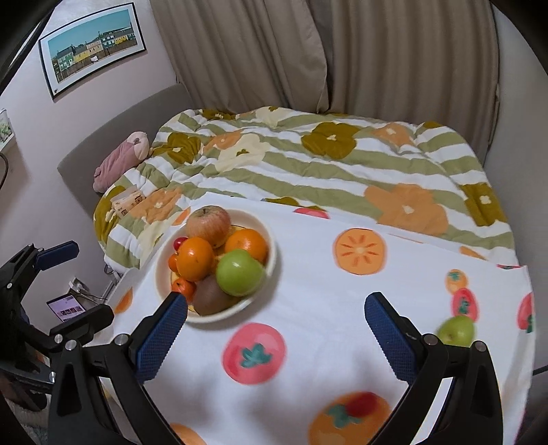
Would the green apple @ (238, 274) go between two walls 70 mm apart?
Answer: yes
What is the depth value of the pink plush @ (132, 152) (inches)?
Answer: That's 32.5 in.
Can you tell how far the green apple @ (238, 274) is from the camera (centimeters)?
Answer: Maybe 22.4 cm.
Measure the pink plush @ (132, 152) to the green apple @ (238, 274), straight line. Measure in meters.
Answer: Roughly 1.017 m.
